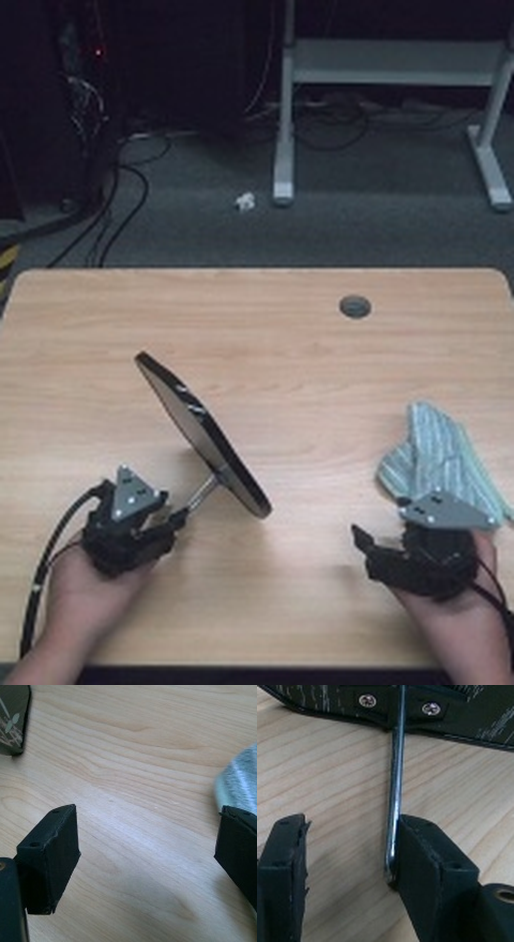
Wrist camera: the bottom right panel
### Let me check the distance from the surface at x=513, y=730 to the surface at x=370, y=912.
9.1 cm.

### The surface at x=370, y=912 and the surface at x=339, y=749: which of them is farther from the lens?
The surface at x=339, y=749.

### Camera-to-surface at x=436, y=729 range?
14.7 cm.

